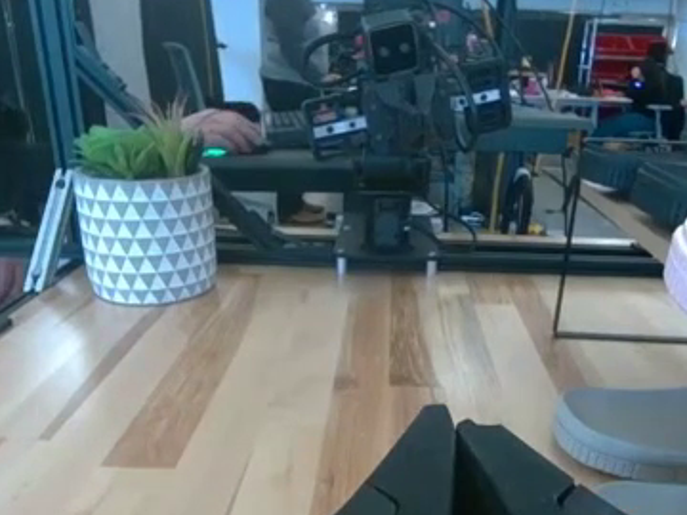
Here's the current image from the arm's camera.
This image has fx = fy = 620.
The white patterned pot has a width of 125 mm.
